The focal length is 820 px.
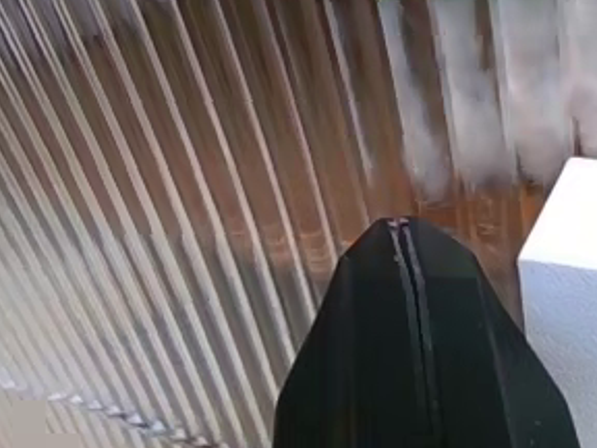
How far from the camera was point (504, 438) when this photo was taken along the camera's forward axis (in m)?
0.071

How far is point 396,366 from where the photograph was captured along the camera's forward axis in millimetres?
80

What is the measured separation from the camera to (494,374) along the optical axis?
0.077 metres

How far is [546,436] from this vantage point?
0.235 feet
